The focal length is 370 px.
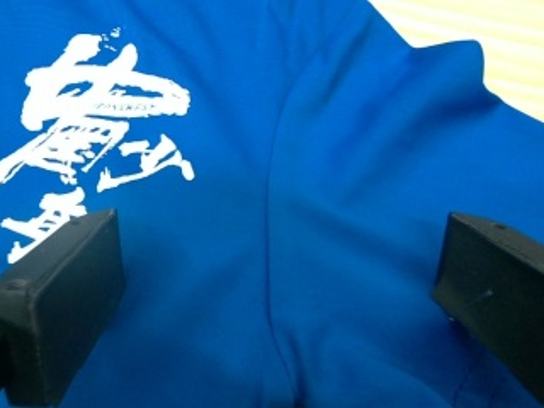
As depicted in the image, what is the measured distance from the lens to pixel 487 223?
0.280 ft

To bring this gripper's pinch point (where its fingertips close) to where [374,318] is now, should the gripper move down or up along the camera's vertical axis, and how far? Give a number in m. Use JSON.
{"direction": "down", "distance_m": 0.023}

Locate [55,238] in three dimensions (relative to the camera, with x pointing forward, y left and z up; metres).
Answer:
(0.072, 0.044, -0.007)

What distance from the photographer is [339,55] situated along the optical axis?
0.14 m

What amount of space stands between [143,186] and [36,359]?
5.6cm

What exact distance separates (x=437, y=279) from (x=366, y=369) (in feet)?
0.09

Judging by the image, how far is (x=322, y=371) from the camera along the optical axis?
0.09 meters

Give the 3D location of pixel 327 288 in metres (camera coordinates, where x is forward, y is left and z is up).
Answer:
(0.097, -0.014, -0.022)

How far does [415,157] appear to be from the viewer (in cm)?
11.4

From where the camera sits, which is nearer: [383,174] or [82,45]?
[383,174]

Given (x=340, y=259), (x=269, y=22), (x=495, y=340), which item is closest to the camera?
(x=495, y=340)

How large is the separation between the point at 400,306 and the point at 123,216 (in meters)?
0.08

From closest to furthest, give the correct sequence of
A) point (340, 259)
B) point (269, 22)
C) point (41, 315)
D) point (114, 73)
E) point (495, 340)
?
1. point (41, 315)
2. point (495, 340)
3. point (340, 259)
4. point (114, 73)
5. point (269, 22)

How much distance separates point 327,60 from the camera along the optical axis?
0.467 ft

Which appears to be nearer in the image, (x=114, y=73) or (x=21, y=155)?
(x=21, y=155)

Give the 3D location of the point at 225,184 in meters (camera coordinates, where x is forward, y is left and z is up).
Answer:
(0.107, 0.014, 0.006)

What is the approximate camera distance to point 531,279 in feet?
0.23

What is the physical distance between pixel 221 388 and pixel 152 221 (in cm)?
4.6

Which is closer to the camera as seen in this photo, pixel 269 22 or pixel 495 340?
pixel 495 340

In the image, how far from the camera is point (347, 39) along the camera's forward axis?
14.5cm

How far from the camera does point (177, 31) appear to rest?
0.464 ft

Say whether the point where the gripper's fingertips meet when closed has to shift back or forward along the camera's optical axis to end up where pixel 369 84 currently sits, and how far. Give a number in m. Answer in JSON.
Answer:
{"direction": "forward", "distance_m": 0.028}

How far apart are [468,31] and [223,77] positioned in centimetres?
10.5

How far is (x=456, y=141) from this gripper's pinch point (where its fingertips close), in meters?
0.06

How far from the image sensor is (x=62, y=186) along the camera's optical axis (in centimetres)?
10.1

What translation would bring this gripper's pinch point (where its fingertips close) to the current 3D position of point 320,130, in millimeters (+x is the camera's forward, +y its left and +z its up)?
(4, -14, 30)
